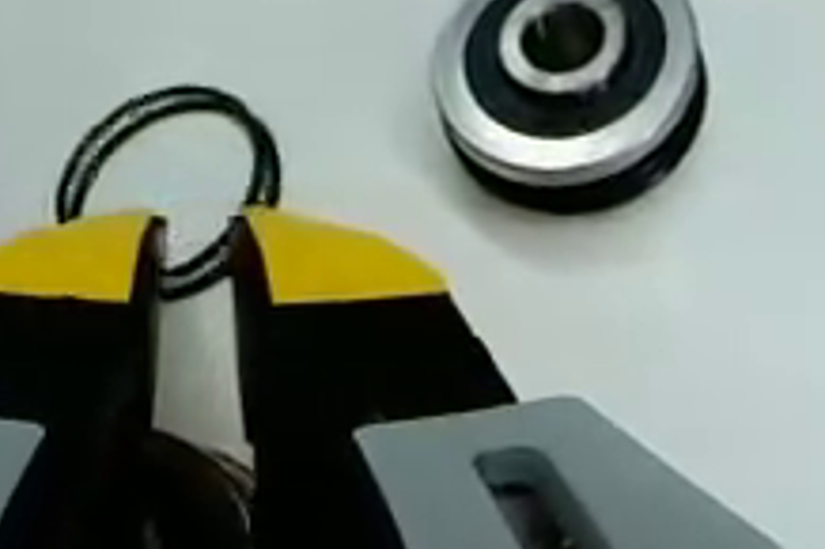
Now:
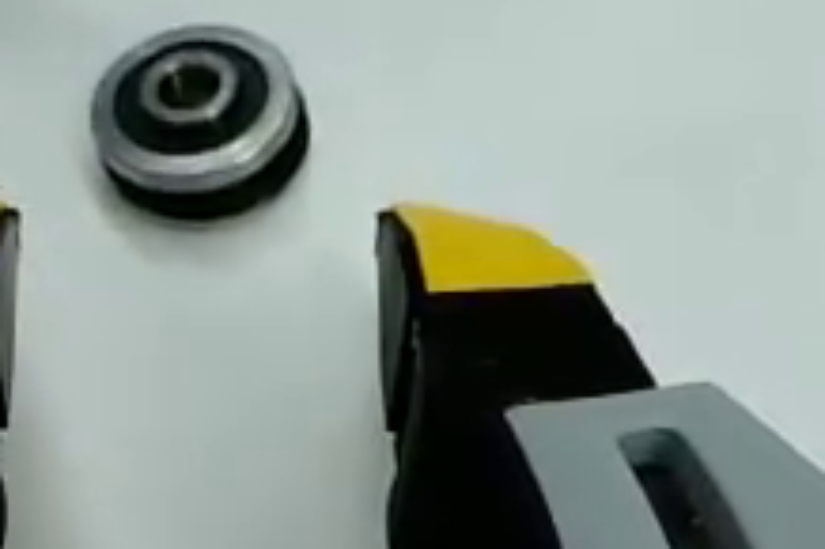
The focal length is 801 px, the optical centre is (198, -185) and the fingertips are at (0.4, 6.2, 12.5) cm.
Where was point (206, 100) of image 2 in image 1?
[589, 53]
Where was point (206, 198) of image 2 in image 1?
[605, 183]
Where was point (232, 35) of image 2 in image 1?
out of view
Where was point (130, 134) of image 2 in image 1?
[492, 111]
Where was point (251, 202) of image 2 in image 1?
[655, 177]
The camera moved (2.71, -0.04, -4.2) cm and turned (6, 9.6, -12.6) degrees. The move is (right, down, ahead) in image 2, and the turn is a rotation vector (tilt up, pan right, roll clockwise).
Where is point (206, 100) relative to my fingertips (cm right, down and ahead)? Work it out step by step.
Match in image 1: (589, 53)
Lens distortion: too large to triangulate
Depth by eye ≈ 15.1 cm
Right of the camera ≈ 0.2 cm
Down from the camera ≈ 5.6 cm
From the fingertips = (right, down, depth) - fingertips = (0.2, 5.6, 15.1) - (0.4, 6.2, 12.5) = (-0.2, -0.6, 2.6) cm
Between the fingers? no
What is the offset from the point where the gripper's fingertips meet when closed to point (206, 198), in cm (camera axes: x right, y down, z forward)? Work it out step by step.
Match in image 1: (605, 183)
Lens distortion: too large to triangulate
Depth by eye ≈ 14.0 cm
Right of the camera ≈ 0.1 cm
Down from the camera ≈ 7.3 cm
From the fingertips = (right, down, depth) - fingertips = (0.1, 7.3, 14.0) - (0.4, 6.2, 12.5) = (-0.3, 1.1, 1.5) cm
Between the fingers? maybe
